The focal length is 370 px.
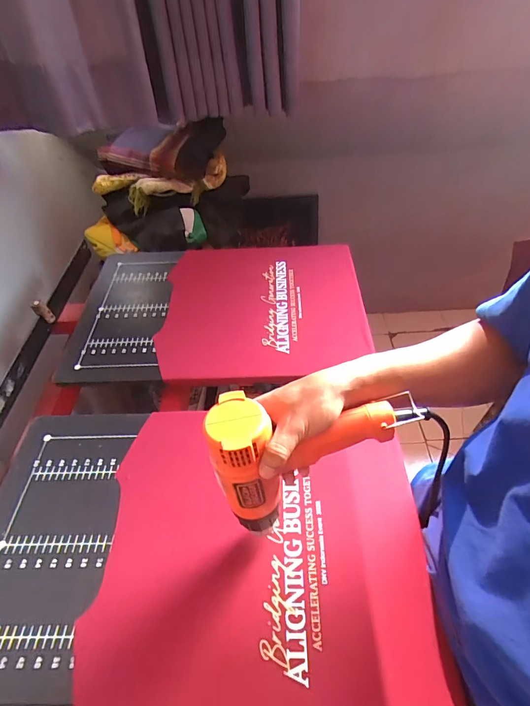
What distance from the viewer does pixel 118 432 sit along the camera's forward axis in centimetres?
62.0

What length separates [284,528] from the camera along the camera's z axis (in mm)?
498

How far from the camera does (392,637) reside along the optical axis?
1.366ft

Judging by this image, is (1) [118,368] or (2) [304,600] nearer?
(2) [304,600]

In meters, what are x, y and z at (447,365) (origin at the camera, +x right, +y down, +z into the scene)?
(0.194, 0.013, 0.398)

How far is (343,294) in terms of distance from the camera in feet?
2.648

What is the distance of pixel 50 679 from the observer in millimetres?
408

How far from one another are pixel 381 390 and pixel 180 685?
0.378 meters

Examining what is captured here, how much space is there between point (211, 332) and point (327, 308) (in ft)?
0.825

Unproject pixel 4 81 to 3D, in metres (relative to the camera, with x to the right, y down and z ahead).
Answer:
(-0.546, -0.569, 0.780)

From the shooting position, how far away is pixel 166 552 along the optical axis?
1.596 feet

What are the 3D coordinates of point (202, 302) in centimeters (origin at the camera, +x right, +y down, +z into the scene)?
(-13.7, -11.0, 81.5)

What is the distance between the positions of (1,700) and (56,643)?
0.211 feet

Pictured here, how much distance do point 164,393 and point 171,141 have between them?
73.6 cm

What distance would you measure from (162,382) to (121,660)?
40.4cm

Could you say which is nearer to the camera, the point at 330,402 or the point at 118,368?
the point at 330,402

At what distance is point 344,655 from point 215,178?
3.415 feet

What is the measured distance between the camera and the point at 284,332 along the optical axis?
0.746 meters

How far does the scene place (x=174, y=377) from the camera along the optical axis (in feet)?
2.242

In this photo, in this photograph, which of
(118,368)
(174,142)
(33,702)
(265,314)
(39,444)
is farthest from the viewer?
(174,142)

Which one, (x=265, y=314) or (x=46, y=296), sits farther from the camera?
(x=46, y=296)

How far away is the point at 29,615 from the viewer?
448 mm

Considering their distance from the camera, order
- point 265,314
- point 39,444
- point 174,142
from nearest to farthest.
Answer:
1. point 39,444
2. point 265,314
3. point 174,142
